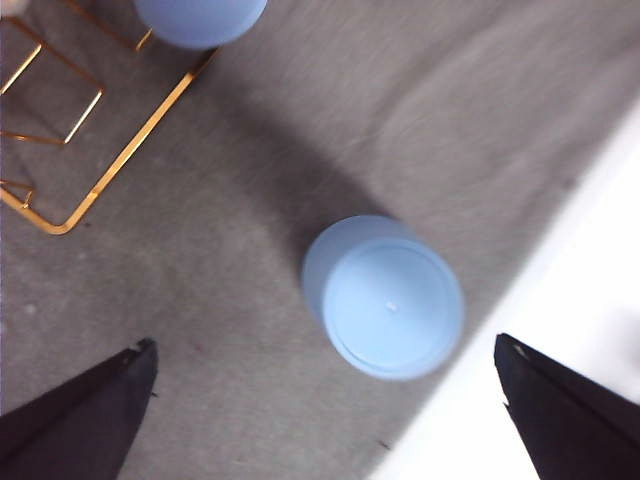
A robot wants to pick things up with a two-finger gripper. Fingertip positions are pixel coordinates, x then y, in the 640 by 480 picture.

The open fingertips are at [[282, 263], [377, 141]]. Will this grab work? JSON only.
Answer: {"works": false, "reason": "misses"}

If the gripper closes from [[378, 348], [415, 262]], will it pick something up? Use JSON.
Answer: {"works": false, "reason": "too_narrow"}

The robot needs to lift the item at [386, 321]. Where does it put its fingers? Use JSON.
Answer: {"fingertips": [[325, 359], [439, 237]]}

